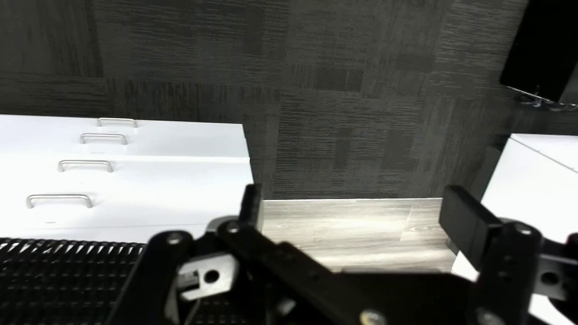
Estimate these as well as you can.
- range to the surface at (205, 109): 1.17 m
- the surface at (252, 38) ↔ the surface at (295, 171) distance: 0.55 m
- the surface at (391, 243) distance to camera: 1.67 m
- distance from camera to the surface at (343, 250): 1.62 m
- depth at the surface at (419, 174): 1.51 m
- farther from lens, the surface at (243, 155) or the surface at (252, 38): The surface at (252, 38)
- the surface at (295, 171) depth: 1.37 m
